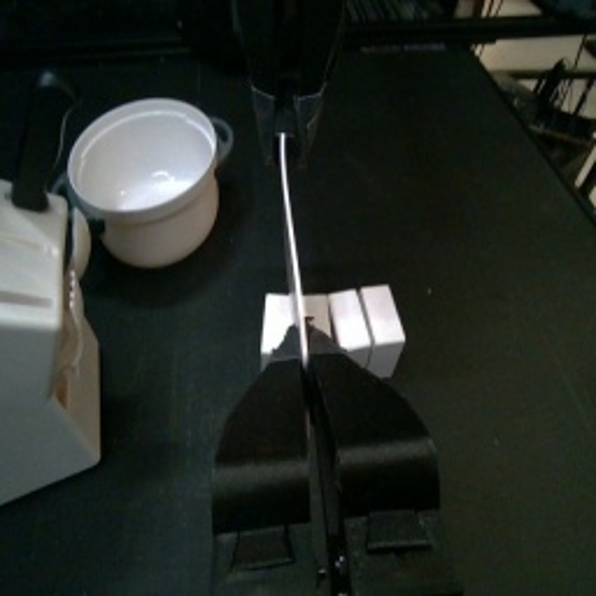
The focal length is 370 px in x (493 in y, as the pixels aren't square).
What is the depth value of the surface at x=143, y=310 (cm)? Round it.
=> 26 centimeters
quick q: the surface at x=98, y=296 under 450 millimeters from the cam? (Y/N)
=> Y
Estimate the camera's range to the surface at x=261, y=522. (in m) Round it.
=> 0.07 meters
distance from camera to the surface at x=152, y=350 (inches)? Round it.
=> 10 inches
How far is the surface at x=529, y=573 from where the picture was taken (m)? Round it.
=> 0.19 meters
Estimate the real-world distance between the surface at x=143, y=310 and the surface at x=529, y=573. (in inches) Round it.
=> 10 inches
